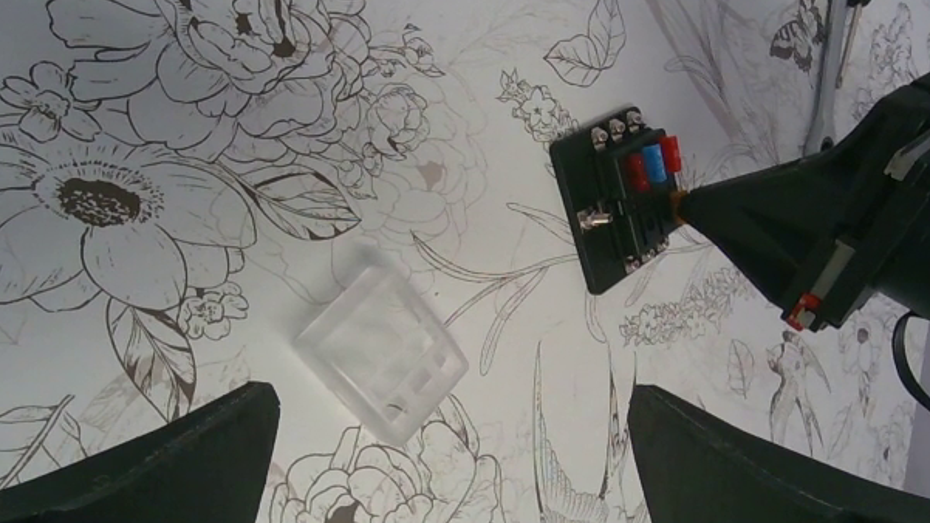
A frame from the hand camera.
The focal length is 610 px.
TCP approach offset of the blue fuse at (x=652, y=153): 19 centimetres
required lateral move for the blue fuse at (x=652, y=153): right
